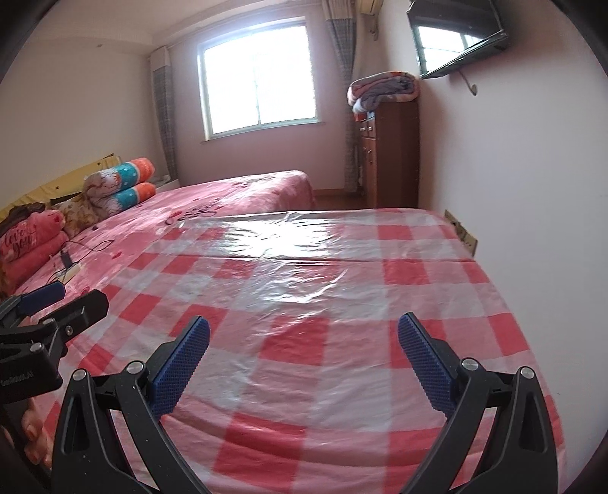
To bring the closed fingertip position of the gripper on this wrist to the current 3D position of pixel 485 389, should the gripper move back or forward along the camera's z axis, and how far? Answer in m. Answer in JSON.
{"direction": "back", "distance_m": 0.082}

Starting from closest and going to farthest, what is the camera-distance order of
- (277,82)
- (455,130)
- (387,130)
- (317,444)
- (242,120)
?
(317,444) → (455,130) → (387,130) → (277,82) → (242,120)

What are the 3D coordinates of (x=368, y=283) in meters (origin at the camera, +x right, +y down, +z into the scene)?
(0.072, 0.037, 0.265)

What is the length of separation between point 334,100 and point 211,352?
2.64m

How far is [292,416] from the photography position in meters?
0.14

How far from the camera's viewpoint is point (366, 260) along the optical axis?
1.006 feet

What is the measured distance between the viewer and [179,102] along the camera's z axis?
89.68 inches

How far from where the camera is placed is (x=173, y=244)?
422 mm

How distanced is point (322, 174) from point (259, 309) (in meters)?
2.52

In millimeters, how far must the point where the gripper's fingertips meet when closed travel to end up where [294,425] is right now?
88

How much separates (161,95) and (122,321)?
3.26 metres

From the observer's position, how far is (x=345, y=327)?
21.3 cm

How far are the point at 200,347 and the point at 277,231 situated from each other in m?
0.33

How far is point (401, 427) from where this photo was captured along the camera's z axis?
118 mm

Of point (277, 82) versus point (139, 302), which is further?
point (277, 82)

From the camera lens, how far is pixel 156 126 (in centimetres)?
235.4

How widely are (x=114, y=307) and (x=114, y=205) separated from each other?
1.82 m

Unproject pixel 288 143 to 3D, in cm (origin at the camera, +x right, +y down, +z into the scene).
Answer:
(-19.8, -121.9, 245.6)

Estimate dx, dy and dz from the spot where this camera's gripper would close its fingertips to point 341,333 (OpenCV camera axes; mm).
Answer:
(31, 40, 79)

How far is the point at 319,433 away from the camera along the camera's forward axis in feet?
0.41

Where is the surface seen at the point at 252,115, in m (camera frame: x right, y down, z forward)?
(-0.647, -1.644, 2.437)

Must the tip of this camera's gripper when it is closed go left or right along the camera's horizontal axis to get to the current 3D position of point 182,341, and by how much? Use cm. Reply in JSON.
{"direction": "left", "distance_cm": 5.3}

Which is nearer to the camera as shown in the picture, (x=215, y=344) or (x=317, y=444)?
(x=317, y=444)

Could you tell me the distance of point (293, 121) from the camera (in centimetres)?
237.9

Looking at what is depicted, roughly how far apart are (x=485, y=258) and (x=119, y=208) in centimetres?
238.7

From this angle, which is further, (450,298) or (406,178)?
(406,178)

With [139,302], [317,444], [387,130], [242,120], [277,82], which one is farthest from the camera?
[242,120]
